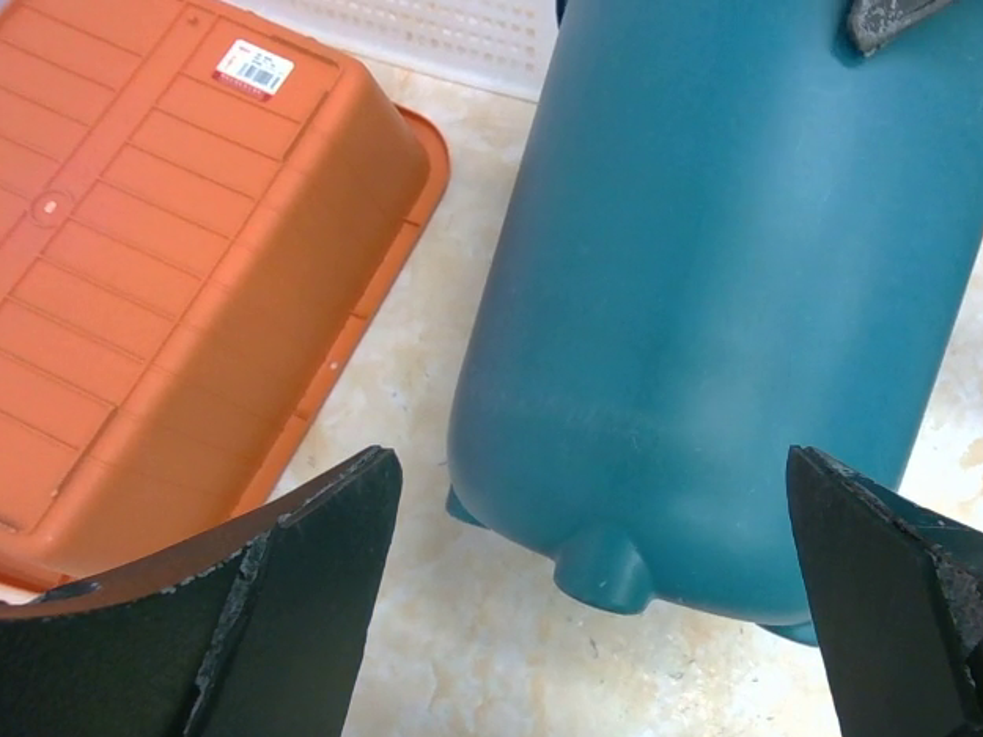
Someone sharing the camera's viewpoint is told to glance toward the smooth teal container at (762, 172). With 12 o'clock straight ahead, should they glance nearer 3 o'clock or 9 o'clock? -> 3 o'clock
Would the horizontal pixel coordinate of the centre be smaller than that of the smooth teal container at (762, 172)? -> Yes
